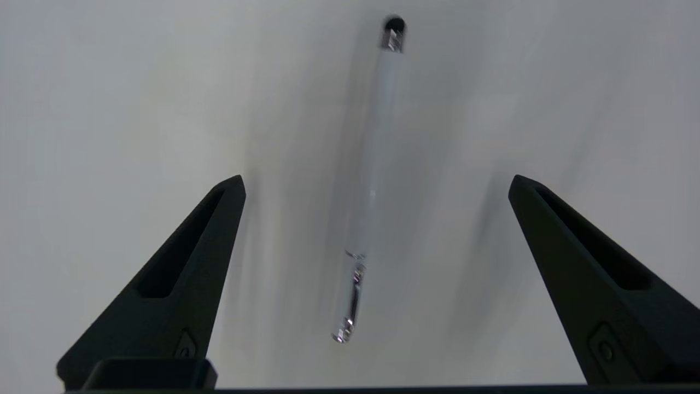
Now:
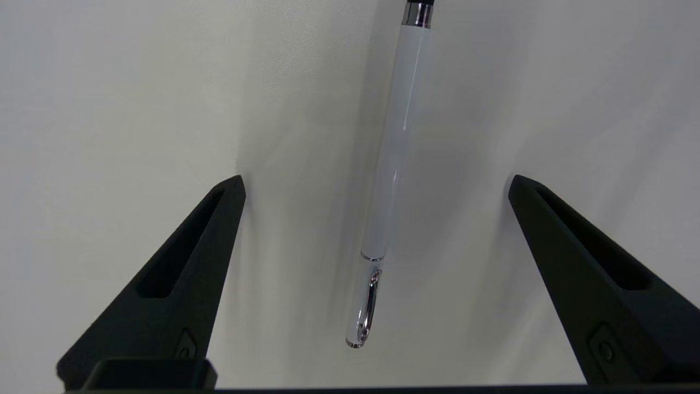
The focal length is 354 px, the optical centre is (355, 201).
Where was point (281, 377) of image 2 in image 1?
[271, 378]
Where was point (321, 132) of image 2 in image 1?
[309, 139]
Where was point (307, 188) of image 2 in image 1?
[296, 191]
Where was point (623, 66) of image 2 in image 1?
[565, 82]
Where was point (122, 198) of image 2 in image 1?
[120, 204]
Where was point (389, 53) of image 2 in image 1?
[369, 70]
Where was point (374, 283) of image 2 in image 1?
[358, 280]
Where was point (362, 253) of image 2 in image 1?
[346, 249]
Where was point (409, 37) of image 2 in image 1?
[386, 60]
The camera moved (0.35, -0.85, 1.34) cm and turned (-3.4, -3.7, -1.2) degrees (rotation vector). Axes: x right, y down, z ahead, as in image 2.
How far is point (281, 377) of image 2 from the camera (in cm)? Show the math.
In image 1: (271, 378)
Lens distortion: small
Corrected for the turn = (271, 378) rotated by (3.4, 3.7, 1.2) degrees = (293, 349)
Shift in y = 349 - 377 = -28 px
Pixels from centre = 349 - 201 = 148 px
Depth = (focal length * move down - pixels from centre * move ahead) / shift = (354 * (-0.85) - 148 * 1.34) / (-28) = (-300.9 - 198.32) / (-28) = -499.22 / (-28) = 17.8 cm
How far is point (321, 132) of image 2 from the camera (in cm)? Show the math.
In image 1: (309, 139)
Lens distortion: small
Corrected for the turn = (309, 139) rotated by (3.4, 3.7, 1.2) degrees = (333, 117)
Shift in y = 117 - 132 = -15 px
Pixels from centre = 117 - 201 = -84 px
Depth = (focal length * move down - pixels from centre * move ahead) / shift = (354 * (-0.85) - (-84) * 1.34) / (-15) = (-300.9 - (-112.56)) / (-15) = -188.34 / (-15) = 12.6 cm
